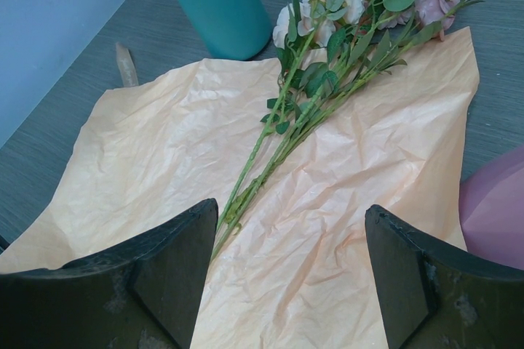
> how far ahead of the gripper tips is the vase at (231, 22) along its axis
12.4 in forward.
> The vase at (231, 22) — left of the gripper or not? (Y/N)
Y
